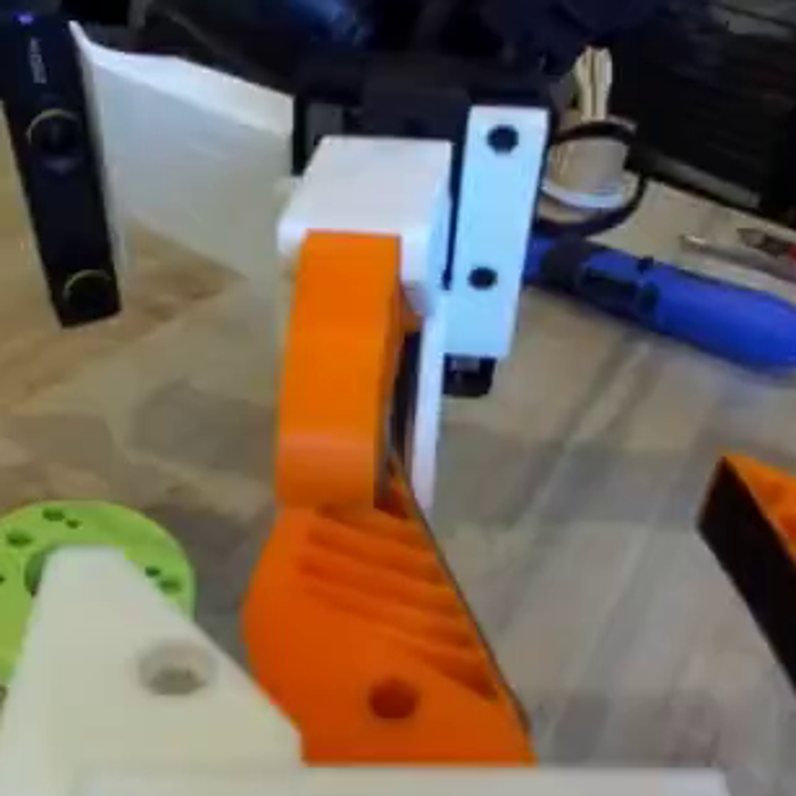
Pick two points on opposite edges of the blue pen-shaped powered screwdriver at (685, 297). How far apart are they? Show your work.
True size ≈ 4.2 cm
Edge pixels: (673, 335), (694, 274)
Apparent size = √((694 - 673)² + (335 - 274)²) = 65 px
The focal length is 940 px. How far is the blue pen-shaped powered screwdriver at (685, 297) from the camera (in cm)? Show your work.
Distance = focal length · true size / apparent size = 940 · 4.2 / 65 = 60.7 cm
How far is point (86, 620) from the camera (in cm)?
11.8
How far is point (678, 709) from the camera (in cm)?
37.6
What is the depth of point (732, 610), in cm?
42.9
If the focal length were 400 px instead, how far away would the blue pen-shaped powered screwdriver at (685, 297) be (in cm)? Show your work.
Distance = focal length · true size / apparent size = 400 · 4.2 / 65 = 25.8 cm
